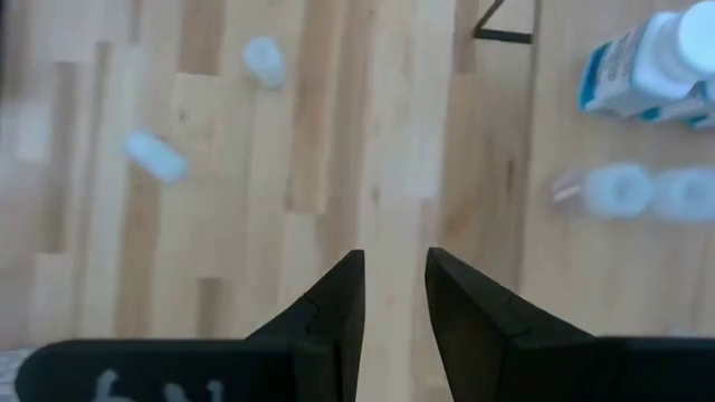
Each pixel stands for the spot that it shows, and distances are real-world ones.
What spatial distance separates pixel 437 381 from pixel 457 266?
0.380m

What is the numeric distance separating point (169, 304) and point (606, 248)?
426mm

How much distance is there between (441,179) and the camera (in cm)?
41.6

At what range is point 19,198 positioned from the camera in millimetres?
394

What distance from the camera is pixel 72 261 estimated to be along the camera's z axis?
1.298 feet

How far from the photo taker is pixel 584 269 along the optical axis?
27.1cm

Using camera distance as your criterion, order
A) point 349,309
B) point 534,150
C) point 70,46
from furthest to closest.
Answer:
point 70,46
point 534,150
point 349,309

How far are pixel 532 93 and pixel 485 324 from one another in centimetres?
26.2

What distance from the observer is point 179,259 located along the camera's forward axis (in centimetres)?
40.1

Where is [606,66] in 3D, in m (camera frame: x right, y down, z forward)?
(0.168, -0.094, 0.245)

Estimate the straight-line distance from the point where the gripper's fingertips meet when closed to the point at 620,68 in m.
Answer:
0.225

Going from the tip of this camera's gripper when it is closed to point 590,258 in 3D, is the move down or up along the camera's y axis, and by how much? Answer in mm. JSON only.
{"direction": "down", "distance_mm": 23}

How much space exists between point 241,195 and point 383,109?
0.187 m

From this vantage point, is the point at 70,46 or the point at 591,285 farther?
the point at 70,46

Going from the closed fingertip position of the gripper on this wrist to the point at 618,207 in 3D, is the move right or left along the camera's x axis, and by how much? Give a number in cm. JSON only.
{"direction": "right", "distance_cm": 14.5}

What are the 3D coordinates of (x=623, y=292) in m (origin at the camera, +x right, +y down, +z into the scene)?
(0.200, 0.068, 0.273)

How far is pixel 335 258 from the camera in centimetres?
41.0

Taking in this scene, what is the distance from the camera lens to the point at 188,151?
402 mm

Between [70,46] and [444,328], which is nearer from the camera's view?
[444,328]

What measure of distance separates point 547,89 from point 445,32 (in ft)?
0.619

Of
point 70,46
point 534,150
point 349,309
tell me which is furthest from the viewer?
point 70,46

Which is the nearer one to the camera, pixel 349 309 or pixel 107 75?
pixel 349 309

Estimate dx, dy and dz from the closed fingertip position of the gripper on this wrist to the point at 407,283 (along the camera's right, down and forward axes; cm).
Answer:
(4.3, 7.3, 30.4)

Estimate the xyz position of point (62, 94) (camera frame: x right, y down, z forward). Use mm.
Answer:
(-330, -120, 396)

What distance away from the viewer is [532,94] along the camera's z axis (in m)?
0.277

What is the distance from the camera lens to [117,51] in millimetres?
399

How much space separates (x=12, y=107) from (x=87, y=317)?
0.244 meters
